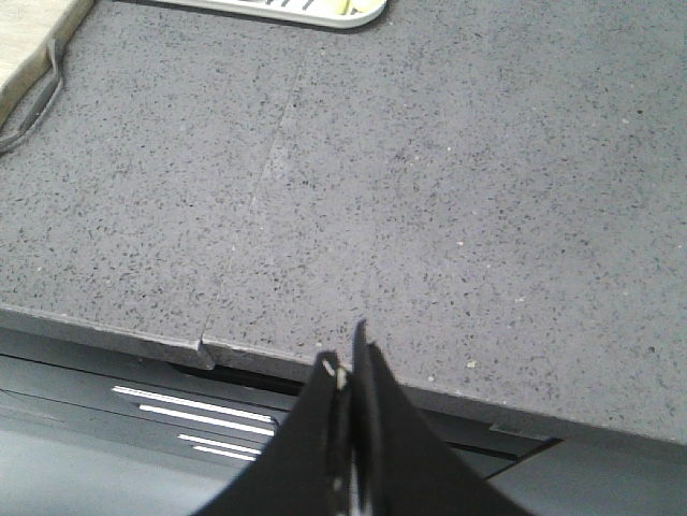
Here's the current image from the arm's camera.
1. Depth check: which is nearer the camera, the spot at (198, 354) or the spot at (161, 145)?
The spot at (198, 354).
2. Quick one: depth of the spot at (511, 219)? No need to be exact. Write numbers in words.
Thirty-two centimetres.
3. Depth of the spot at (579, 154) from the viewer? No need to be exact. Write numbers in words.
Thirty-four centimetres.
